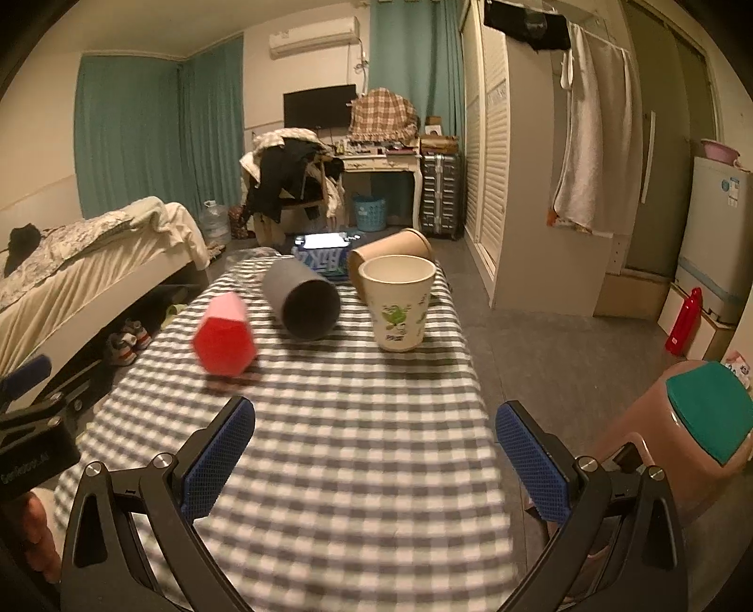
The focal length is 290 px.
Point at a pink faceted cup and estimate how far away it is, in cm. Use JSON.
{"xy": [223, 334], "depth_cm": 24.0}
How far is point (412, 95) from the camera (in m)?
2.031
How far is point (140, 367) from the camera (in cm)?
26.1
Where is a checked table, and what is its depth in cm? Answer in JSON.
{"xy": [357, 447], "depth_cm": 19.7}
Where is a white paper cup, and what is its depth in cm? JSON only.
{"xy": [397, 304], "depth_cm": 25.5}
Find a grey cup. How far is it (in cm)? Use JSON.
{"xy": [300, 301], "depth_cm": 32.5}
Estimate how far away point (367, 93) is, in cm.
205.2
